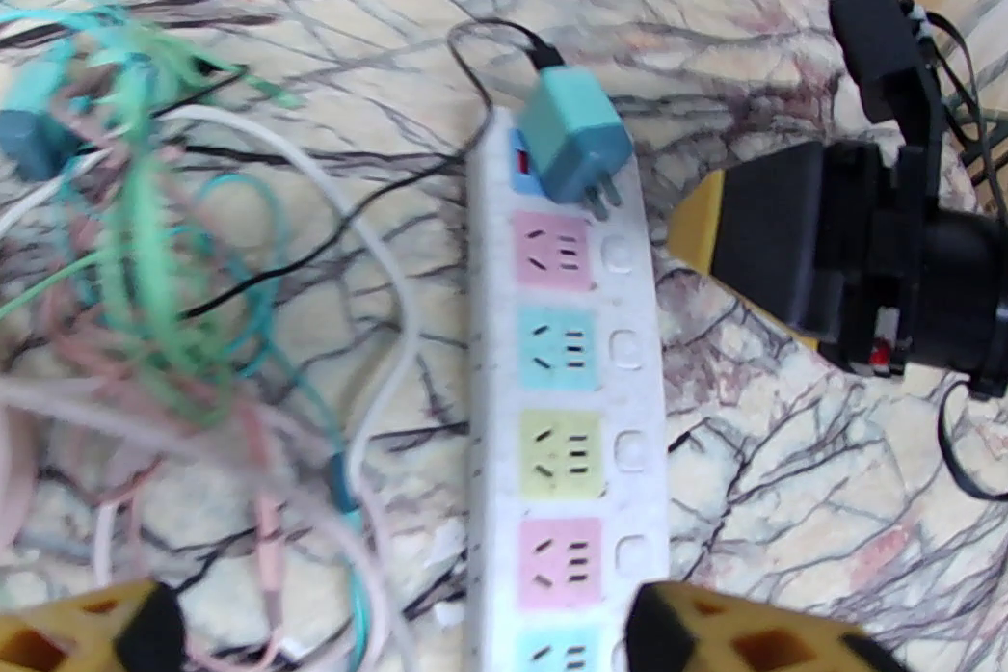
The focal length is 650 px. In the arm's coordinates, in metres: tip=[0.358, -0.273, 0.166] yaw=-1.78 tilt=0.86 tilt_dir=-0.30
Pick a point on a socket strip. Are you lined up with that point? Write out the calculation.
Socket strip: pixel (564, 504)
Going straight down, the gripper lands at: (333, 569)
Gap right in the image ≈ 0.083 m
Gap up in the image ≈ 0.023 m
Image right, in the arm's axes = (cos(yaw), sin(yaw)) = (cos(-1.78), sin(-1.78)) = (-0.208, -0.978)
Image up, in the arm's axes = (-sin(yaw), cos(yaw)) = (0.978, -0.208)
Move = gap right × image right + gap up × image up = 0.083 × (-0.208, -0.978) + 0.023 × (0.978, -0.208) = (0.005, -0.086) m
Goal = tip + move = (0.358, -0.273) + (0.005, -0.086) = (0.363, -0.359) m
Distance to move = √(0.005² + (-0.086)²) = 0.086 m
Lined up (within 0.02 m)? 0.086 ≥ 0.02, so no
